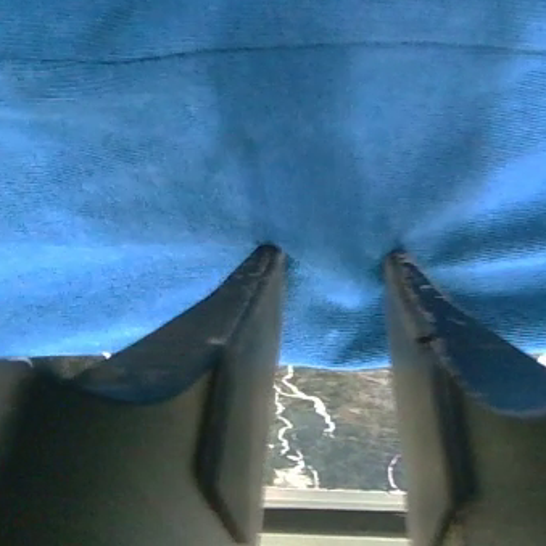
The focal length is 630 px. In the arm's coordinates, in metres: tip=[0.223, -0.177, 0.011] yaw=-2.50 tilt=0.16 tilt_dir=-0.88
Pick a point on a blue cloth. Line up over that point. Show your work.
Blue cloth: at (509, 37)
Going straight down, the gripper lands at: (334, 262)
Error right in the picture ≈ 0.027 m
Error up in the picture ≈ 0.065 m
Picture right, in the arm's axes = (cos(yaw), sin(yaw)) = (cos(-2.50), sin(-2.50)) = (-0.801, -0.598)
Picture up, in the arm's axes = (-sin(yaw), cos(yaw)) = (0.598, -0.801)
Move = error right × picture right + error up × picture up = 0.027 × (-0.801, -0.598) + 0.065 × (0.598, -0.801) = (0.017, -0.068) m
Target = tip + move = (0.223, -0.177) + (0.017, -0.068) = (0.240, -0.245) m
Distance to move = √(0.017² + (-0.068)²) = 0.070 m
Lined up to begin with (within 0.02 m)? 0.070 ≥ 0.02, so no
